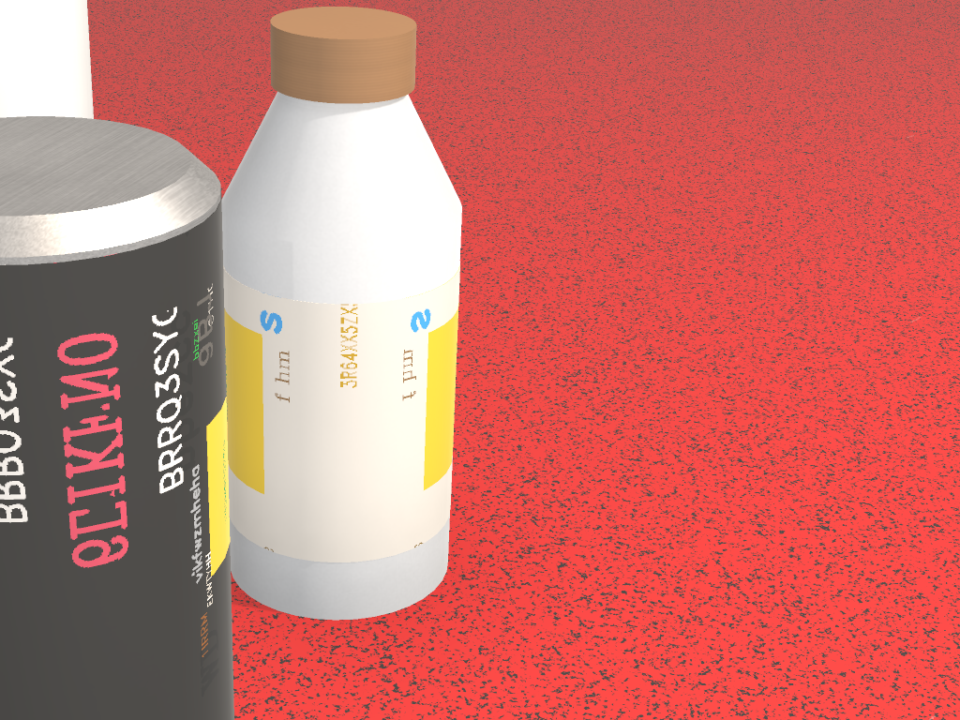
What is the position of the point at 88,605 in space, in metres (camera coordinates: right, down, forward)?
(-0.054, 0.034, 0.223)

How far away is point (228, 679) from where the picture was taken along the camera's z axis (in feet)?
0.835

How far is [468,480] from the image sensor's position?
0.424 meters

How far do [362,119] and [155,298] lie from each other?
0.123 metres

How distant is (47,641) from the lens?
22.4cm

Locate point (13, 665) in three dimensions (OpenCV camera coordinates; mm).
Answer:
(-65, 42, 225)

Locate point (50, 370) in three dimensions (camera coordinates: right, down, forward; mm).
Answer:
(-55, 1, 208)

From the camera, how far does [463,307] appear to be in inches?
20.92

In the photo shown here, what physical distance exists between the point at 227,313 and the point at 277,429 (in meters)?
0.027

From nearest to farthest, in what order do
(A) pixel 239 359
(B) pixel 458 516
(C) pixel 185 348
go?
(C) pixel 185 348
(A) pixel 239 359
(B) pixel 458 516

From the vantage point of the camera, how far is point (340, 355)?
0.335 metres

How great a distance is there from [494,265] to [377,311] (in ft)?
0.778

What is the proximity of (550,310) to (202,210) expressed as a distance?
320mm

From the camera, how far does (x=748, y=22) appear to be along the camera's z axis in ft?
3.101

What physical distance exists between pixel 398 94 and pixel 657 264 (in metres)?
0.259

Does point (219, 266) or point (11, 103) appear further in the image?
point (11, 103)

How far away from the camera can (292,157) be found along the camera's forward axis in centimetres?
32.8

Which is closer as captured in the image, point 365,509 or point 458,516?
point 365,509

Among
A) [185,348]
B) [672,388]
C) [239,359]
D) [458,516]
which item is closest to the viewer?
[185,348]

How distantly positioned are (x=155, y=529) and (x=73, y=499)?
0.014 meters

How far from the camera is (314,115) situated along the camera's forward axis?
0.327 meters

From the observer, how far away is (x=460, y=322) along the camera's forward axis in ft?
1.708
